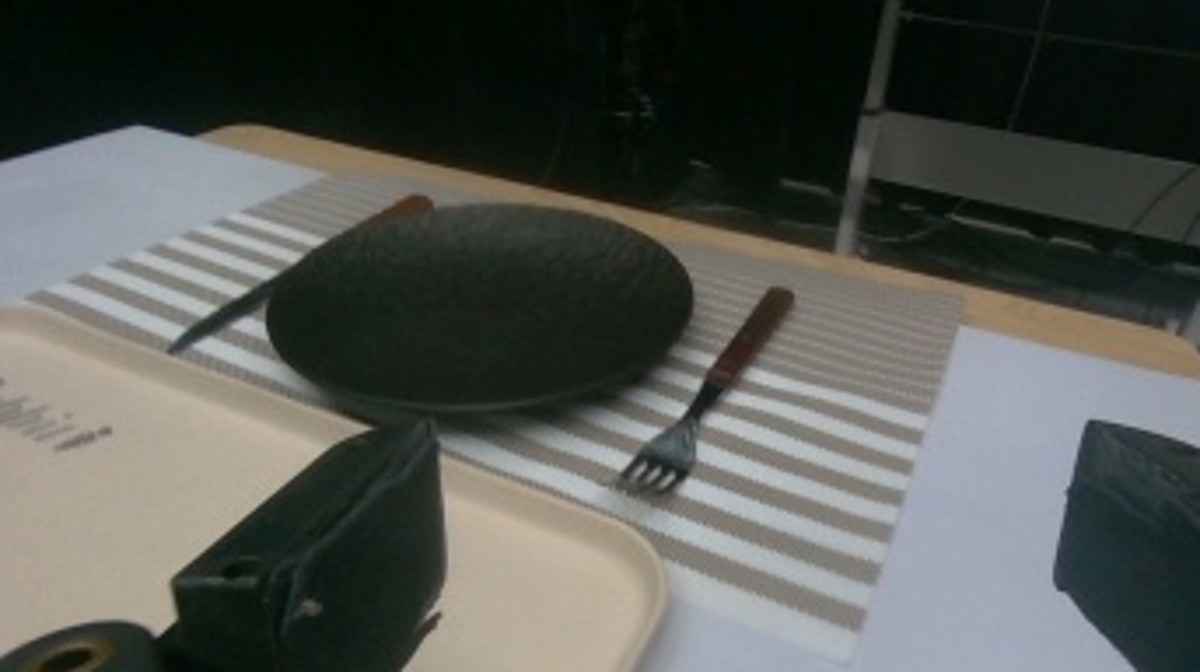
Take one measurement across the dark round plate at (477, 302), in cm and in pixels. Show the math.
Physical size ≈ 20.1 cm
Opposite edges: (271, 308), (690, 308)
Size in pixels = 690 - 271 = 419 px
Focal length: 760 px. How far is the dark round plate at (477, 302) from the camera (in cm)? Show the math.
Depth = focal length * physical size / size in pixels = 760 * 20.1 / 419 = 36.5 cm
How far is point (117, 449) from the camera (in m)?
0.305
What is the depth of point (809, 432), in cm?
34.4
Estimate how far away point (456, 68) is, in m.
1.529
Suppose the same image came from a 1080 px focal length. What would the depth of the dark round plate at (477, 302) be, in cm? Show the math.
Depth = focal length * physical size / size in pixels = 1080 * 20.1 / 419 = 51.8 cm
